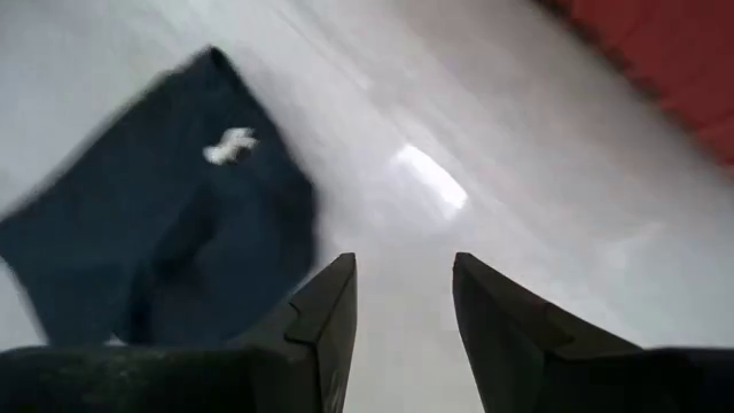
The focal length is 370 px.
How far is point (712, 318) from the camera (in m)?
0.289
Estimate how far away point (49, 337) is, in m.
0.343
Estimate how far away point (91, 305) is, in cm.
34.0
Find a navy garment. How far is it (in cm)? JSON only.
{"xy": [156, 250], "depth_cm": 33.3}
